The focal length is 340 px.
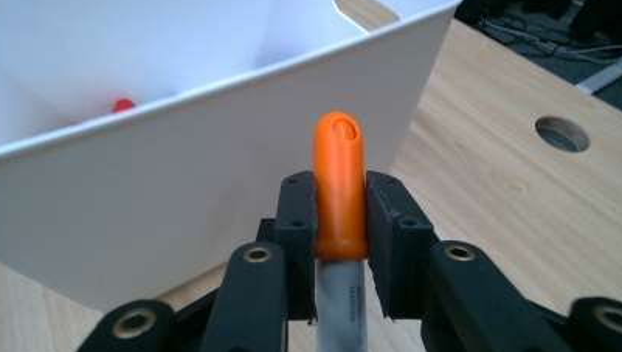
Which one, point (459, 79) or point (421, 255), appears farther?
point (459, 79)

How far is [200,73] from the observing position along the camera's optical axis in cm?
30.4

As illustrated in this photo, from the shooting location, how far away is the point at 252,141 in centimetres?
14.4

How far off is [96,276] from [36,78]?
0.164m

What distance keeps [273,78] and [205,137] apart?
0.111ft

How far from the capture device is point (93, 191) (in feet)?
0.389

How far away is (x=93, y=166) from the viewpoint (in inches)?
4.35

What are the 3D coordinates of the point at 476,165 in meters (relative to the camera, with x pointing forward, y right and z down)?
(0.295, 0.145, -0.010)

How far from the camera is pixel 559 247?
0.249 m

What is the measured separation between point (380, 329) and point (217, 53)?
0.844 ft

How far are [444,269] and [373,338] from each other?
0.164 metres

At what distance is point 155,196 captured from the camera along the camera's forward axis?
0.138m

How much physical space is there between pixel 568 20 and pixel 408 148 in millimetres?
2082

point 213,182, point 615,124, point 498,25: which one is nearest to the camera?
point 213,182

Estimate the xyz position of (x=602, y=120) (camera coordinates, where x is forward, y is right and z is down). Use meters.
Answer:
(0.339, 0.296, -0.057)

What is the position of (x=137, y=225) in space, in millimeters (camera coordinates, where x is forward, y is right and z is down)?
(146, -76, 22)

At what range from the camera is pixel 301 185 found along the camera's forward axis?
0.094 meters

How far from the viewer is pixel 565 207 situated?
0.889 feet

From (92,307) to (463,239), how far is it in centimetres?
24.5

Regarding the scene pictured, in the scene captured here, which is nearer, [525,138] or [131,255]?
[131,255]

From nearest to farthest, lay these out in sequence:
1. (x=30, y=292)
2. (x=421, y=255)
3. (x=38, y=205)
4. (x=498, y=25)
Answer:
1. (x=421, y=255)
2. (x=38, y=205)
3. (x=30, y=292)
4. (x=498, y=25)

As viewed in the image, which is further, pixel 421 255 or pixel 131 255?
pixel 131 255

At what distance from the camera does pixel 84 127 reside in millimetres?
99
